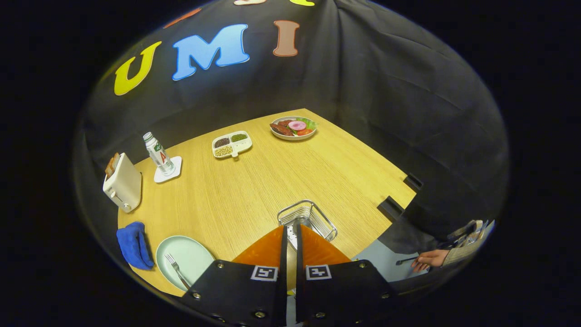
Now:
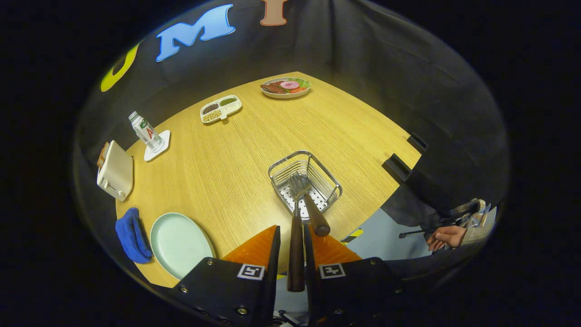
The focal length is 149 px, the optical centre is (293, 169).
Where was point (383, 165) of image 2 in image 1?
[378, 207]
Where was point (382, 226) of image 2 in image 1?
[379, 256]
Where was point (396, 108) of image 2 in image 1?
[396, 147]
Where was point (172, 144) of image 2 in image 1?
[183, 171]
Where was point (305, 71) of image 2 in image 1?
[312, 109]
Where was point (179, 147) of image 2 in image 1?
[190, 176]
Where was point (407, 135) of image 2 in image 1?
[404, 176]
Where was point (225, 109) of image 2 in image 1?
[236, 146]
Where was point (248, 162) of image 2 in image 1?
[257, 201]
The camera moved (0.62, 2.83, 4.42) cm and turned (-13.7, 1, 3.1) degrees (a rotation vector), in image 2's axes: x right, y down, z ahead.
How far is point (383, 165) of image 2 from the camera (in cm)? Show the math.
Match in image 1: (378, 207)
Lens distortion: too large to triangulate
Depth by eye ≈ 28.1 cm
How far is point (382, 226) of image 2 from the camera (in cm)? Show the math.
Match in image 1: (379, 256)
Lens distortion: too large to triangulate
Depth by eye ≈ 80.8 cm
